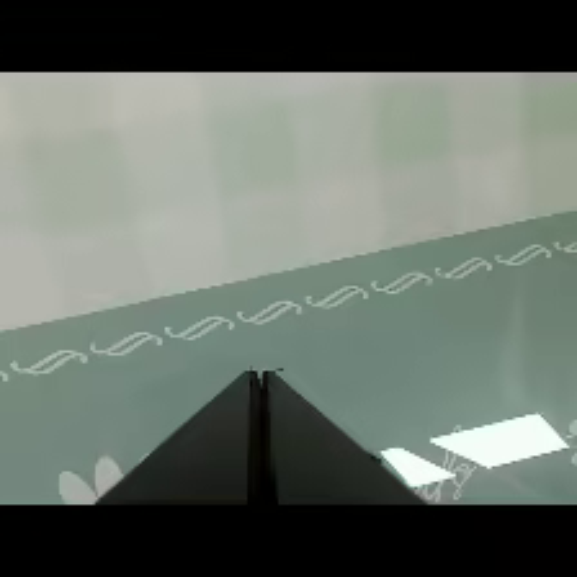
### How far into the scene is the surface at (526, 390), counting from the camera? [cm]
35.4

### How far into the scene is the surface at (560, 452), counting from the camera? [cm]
36.9

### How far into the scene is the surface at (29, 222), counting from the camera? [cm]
27.0

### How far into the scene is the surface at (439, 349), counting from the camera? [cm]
33.4

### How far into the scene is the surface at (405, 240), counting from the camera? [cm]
31.6

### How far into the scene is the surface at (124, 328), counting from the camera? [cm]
29.1

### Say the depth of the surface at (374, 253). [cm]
31.3

